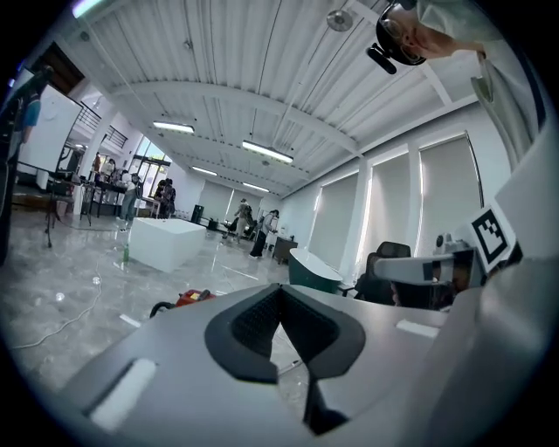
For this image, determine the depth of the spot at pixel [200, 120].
238.1 centimetres

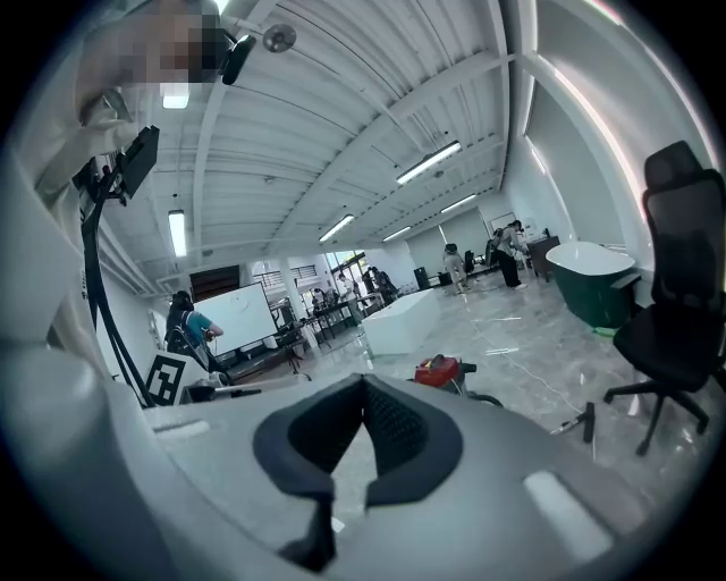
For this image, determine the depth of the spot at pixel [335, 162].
213.1 centimetres

